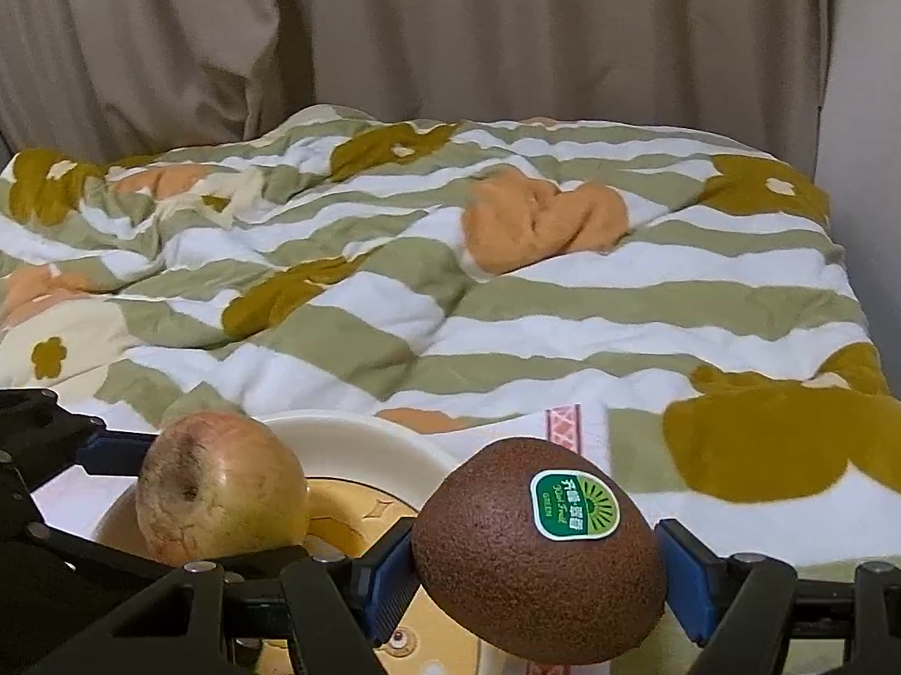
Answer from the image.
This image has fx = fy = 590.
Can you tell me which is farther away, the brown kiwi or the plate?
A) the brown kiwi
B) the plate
B
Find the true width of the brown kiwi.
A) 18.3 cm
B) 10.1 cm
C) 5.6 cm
C
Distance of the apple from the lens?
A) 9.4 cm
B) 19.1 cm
B
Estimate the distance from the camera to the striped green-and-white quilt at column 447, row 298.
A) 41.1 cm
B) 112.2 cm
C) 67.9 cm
C
